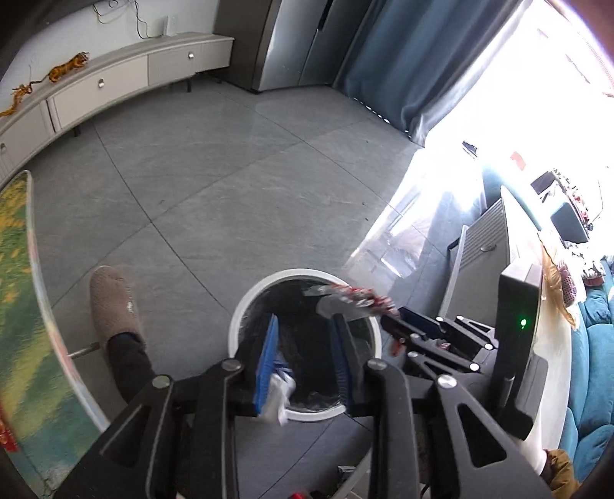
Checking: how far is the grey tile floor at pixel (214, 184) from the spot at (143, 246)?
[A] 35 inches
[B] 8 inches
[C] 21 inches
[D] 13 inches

[D]

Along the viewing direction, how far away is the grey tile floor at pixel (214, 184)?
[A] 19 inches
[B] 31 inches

[B]

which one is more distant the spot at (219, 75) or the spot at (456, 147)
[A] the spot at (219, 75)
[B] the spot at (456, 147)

[B]

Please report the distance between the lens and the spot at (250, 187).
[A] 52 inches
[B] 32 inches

[B]

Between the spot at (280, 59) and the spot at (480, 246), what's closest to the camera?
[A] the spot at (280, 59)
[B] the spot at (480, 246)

[B]

